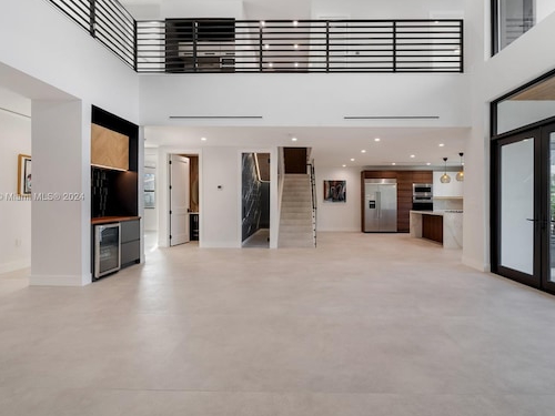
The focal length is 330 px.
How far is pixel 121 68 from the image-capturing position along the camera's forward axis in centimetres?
590

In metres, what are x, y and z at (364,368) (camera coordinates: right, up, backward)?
(0.63, -1.14, -2.34)

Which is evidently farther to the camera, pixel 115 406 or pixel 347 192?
pixel 347 192

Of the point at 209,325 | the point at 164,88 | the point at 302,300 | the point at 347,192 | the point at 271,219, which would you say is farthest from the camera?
the point at 347,192

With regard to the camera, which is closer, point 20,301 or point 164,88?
point 20,301

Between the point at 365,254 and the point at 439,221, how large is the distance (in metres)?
3.62

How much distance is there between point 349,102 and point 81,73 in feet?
14.5

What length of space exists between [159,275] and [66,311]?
1759mm

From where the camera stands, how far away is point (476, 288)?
14.5 ft

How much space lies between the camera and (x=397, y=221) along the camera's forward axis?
41.2 ft

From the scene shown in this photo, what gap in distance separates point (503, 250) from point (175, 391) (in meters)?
5.38

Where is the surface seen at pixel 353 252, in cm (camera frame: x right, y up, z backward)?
(183, -105, -773)

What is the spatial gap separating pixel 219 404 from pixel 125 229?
4.74 meters

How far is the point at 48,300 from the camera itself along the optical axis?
4.23m

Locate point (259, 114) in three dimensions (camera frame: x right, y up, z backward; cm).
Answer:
(-34, 183, -635)

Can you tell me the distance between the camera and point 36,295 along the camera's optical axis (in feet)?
14.6

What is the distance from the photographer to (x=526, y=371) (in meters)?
2.24

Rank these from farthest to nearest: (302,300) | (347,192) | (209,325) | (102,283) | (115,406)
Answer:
(347,192)
(102,283)
(302,300)
(209,325)
(115,406)

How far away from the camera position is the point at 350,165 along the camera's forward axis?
41.9 ft

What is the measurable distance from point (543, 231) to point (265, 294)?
3.84 meters

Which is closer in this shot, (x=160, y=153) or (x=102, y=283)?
(x=102, y=283)

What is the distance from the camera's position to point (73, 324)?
3.39 meters

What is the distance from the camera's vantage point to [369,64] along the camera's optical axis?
7.73 m
